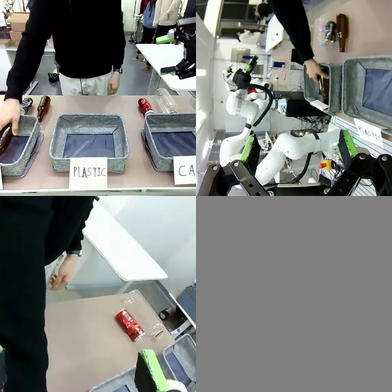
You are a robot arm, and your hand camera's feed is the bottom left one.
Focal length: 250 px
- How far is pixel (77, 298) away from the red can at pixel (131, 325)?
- Just about 1.59 m.
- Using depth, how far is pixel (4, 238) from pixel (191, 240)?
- Best guess: 3.44 m.
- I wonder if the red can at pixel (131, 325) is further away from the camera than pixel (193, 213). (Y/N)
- N
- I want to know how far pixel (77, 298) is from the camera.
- That's 2.48 m.
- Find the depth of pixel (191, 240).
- The depth is 3.35 m.
